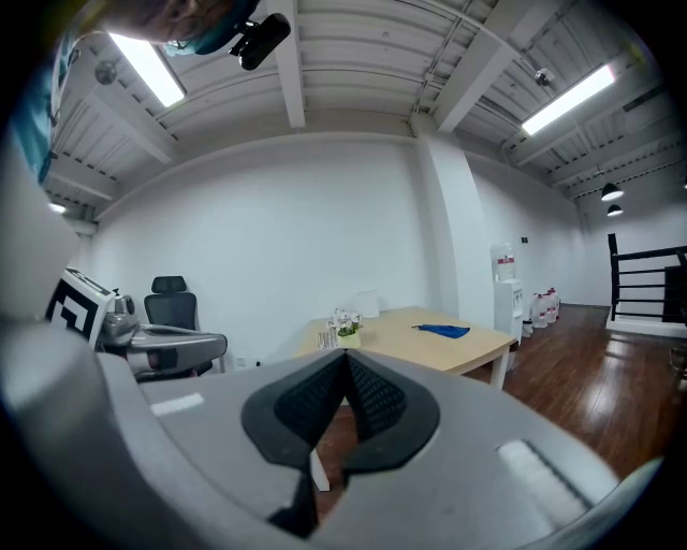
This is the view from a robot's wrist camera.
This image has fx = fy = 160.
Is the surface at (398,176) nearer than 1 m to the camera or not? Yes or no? no
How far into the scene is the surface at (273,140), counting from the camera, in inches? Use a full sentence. In this image, the depth of the surface at (273,140) is roughly 52 in.
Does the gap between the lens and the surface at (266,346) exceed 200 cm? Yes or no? no
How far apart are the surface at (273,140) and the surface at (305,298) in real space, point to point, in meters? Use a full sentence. The direct distance between the surface at (273,140) and the surface at (305,298) works out to 1.66 m.
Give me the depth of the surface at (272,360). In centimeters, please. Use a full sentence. In this image, the depth of the surface at (272,360) is roughly 134 cm.
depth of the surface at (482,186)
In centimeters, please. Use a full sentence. The depth of the surface at (482,186) is 165 cm.
